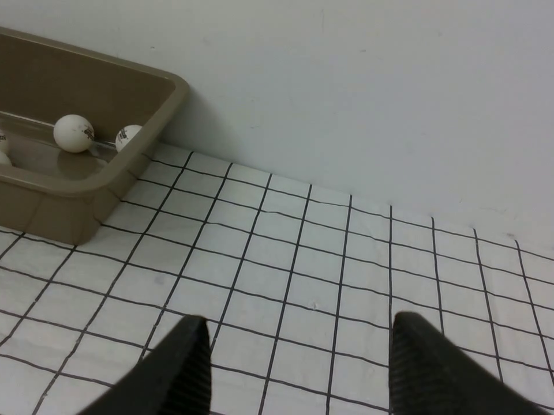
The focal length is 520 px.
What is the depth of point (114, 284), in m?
0.44
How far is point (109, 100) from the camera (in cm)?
56.6
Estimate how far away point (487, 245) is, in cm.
57.8
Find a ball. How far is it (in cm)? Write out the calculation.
Position in the image: (72, 130)
Endpoints: (73, 114), (73, 152)
Size in the image = 152 − 114 = 38 px
Physical size ≈ 3.9 cm
Depth = focal length × physical size / size in the image = 520 × 3.9 / 38 = 53.4 cm
